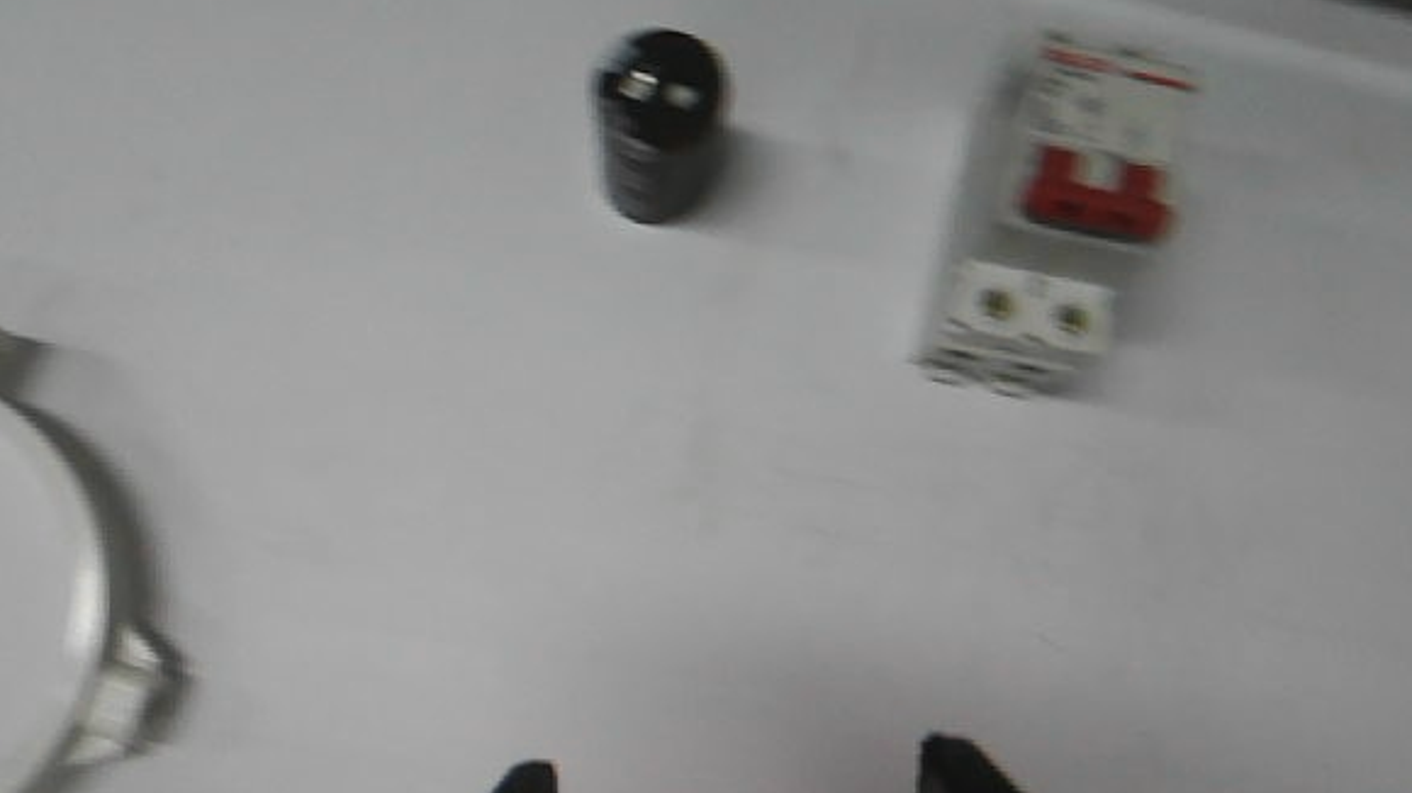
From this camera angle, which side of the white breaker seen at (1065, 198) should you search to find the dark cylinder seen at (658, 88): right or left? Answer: left
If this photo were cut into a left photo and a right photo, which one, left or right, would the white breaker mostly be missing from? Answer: left
